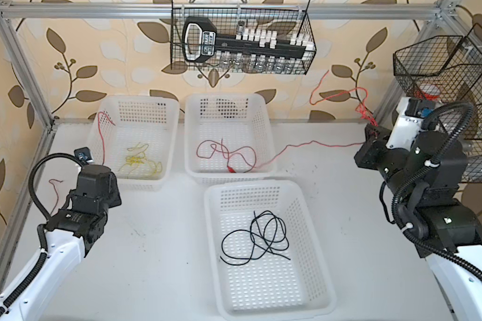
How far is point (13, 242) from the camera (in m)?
0.96
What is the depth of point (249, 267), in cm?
89.1
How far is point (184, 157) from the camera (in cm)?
99.5
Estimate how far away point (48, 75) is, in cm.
112.5
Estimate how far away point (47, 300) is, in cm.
49.5
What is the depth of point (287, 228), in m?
0.94
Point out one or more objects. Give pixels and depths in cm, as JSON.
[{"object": "black cable", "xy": [266, 235], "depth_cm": 93.3}]
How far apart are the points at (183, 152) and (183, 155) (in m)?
0.01
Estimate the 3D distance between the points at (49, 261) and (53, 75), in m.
0.77
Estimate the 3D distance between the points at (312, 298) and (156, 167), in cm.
56.8
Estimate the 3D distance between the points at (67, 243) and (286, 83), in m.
0.86
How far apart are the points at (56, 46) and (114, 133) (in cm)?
32.4
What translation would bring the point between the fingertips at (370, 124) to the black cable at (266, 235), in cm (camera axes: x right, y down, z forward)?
-15.5, 27.6, 24.5
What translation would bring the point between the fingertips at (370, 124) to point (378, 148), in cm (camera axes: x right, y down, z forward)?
-3.2, 5.0, -8.8
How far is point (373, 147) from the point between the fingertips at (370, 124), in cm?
10.8
